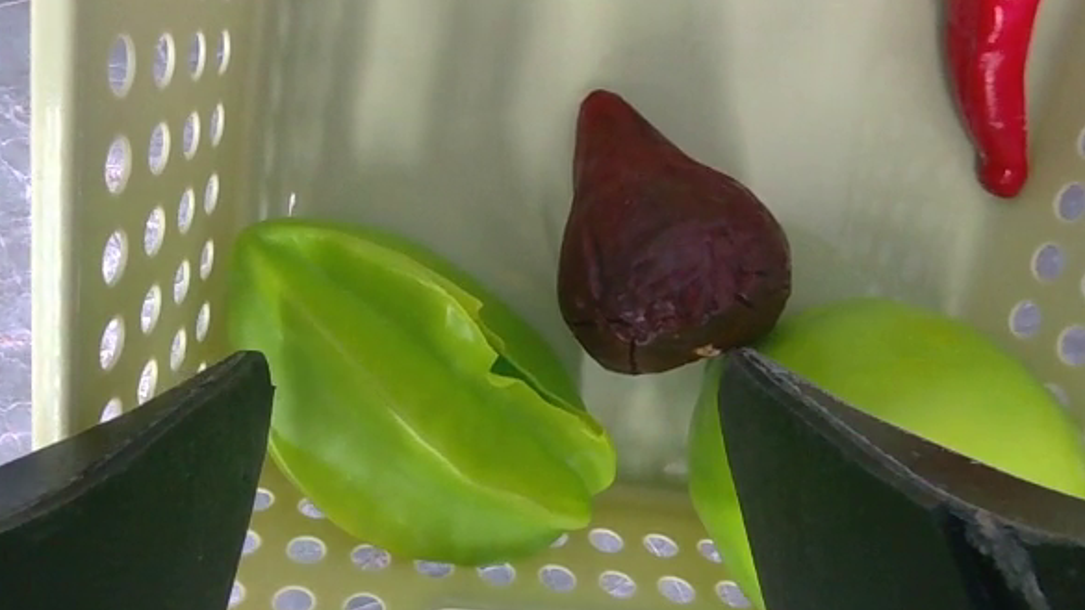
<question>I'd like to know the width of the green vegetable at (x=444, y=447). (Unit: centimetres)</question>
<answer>5.6</answer>
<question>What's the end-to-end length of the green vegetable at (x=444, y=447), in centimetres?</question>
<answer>8.9</answer>
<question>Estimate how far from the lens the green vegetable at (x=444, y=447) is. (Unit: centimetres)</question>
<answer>15.6</answer>
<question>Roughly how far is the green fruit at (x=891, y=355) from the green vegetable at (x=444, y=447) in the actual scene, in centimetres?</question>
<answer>9.0</answer>
